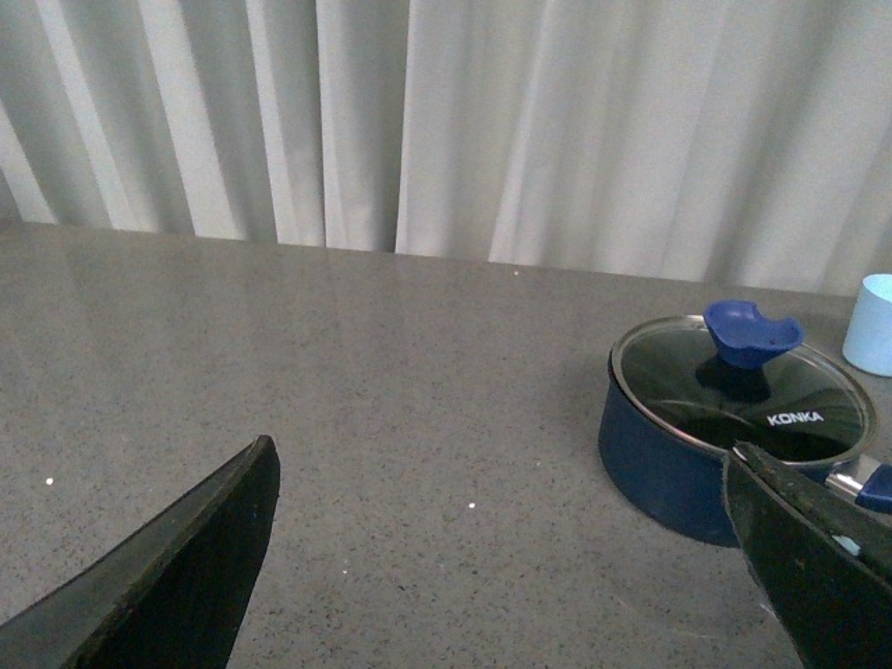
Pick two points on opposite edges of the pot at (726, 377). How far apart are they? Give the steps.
True size ≈ 18.5 cm
Edge pixels: (600, 452), (865, 393)
Apparent size = √((865 - 600)² + (452 - 393)²) = 271 px
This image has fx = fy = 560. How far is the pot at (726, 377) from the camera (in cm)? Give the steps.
Depth = focal length · true size / apparent size = 560 · 18.5 / 271 = 38.2 cm
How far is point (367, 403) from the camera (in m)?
0.494
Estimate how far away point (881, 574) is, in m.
0.068
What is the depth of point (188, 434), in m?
0.456
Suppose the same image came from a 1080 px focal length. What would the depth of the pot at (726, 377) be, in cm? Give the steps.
Depth = focal length · true size / apparent size = 1080 · 18.5 / 271 = 73.7 cm
